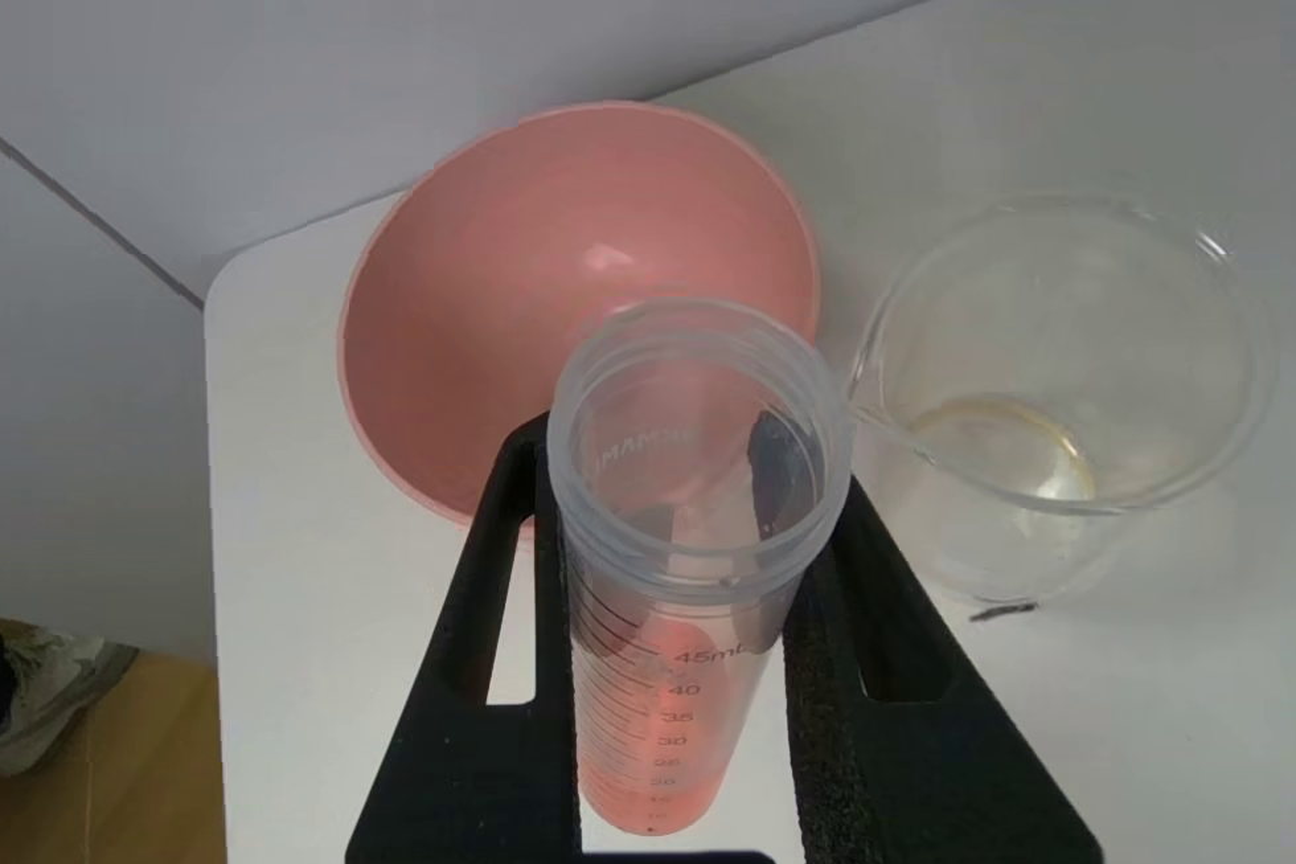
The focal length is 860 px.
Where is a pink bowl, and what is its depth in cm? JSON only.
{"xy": [611, 207], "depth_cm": 31.0}
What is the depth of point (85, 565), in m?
0.69
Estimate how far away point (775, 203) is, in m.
0.26
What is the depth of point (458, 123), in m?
0.36
